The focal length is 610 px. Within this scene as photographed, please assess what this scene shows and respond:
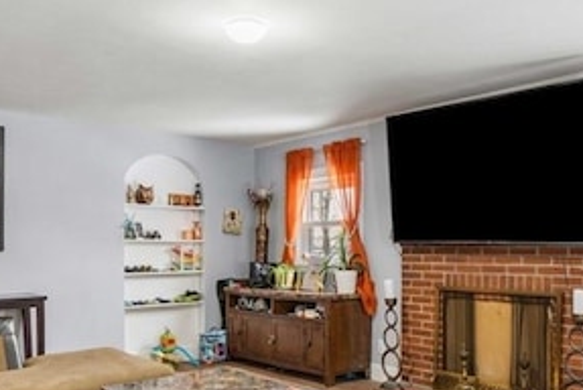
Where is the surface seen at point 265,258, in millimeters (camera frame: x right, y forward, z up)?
(-275, 6395, -692)

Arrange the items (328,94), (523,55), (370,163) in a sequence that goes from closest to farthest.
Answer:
(523,55) < (328,94) < (370,163)

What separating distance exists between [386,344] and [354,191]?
4.47 ft

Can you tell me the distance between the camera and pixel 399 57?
3.67 meters

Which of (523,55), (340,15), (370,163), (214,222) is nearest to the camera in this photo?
(340,15)

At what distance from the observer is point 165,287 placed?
243 inches

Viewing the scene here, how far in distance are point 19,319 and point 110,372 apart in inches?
83.8

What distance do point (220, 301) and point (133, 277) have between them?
944 mm

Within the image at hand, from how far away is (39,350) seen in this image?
4796 mm

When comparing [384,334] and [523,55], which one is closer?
[523,55]

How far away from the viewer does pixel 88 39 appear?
340 centimetres

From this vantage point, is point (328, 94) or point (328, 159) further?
point (328, 159)

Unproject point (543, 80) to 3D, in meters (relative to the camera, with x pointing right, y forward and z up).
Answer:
(1.69, 4.18, 0.75)

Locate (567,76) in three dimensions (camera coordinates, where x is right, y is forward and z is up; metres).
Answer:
(1.80, 4.06, 0.75)

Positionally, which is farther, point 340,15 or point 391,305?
point 391,305

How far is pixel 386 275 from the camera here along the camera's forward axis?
5208 mm

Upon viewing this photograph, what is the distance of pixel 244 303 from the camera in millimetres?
5912

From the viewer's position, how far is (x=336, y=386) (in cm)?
486

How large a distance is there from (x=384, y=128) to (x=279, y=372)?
7.73 feet

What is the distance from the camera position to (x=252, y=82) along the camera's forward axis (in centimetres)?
419

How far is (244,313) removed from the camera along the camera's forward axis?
5796mm

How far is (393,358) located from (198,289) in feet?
7.36

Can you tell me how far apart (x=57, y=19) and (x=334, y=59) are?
1.50 meters
